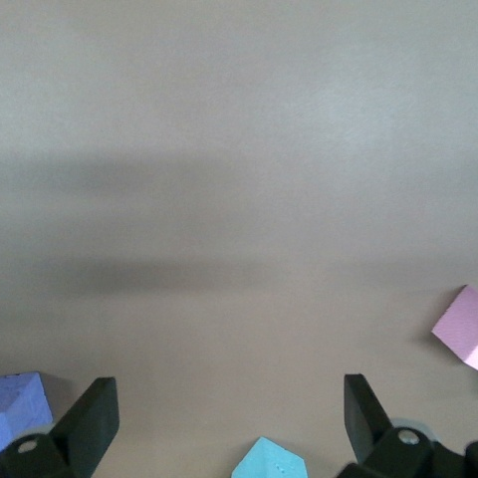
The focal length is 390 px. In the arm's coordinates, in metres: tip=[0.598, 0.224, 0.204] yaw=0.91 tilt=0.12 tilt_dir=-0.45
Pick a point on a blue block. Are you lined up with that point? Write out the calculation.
Blue block: pixel (1, 407)
Going straight down, the gripper lands at: (237, 253)
Error right in the image: about -0.206 m
Error up in the image: about -0.117 m
Image right, in the arm's axes = (cos(yaw), sin(yaw)) = (cos(0.91), sin(0.91)) = (0.614, 0.790)
Image up, in the arm's axes = (-sin(yaw), cos(yaw)) = (-0.790, 0.614)
Move = error right * image right + error up * image up = -0.206 * (0.614, 0.790) + (-0.117) * (-0.790, 0.614) = (-0.034, -0.235) m
Target = tip + move = (0.598, 0.224) + (-0.034, -0.235) = (0.564, -0.011) m
Distance to move = sqrt((-0.034)^2 + (-0.235)^2) = 0.237 m
Lined up (within 0.02 m)? 0.237 >= 0.02, so no
